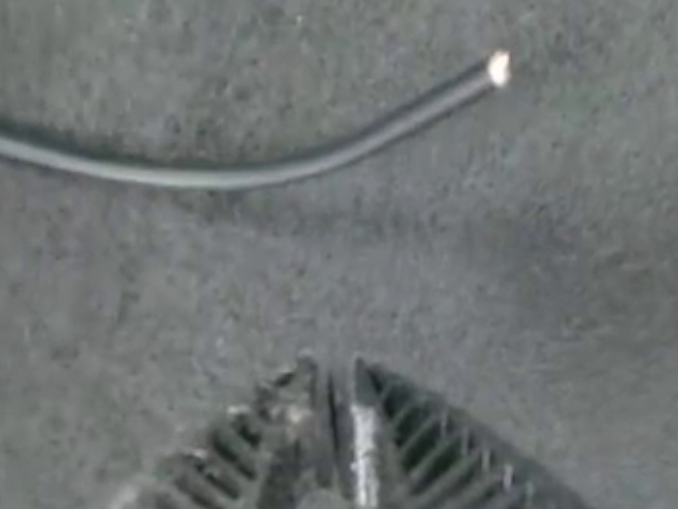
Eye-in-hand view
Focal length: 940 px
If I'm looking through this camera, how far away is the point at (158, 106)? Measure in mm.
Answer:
156
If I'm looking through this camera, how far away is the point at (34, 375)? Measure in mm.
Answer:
167
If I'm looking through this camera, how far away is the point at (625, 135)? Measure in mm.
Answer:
152
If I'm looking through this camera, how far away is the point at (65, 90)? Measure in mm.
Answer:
156
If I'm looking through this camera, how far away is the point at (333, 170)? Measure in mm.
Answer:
156
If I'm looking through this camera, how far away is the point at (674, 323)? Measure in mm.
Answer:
158
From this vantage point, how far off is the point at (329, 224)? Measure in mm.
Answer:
158
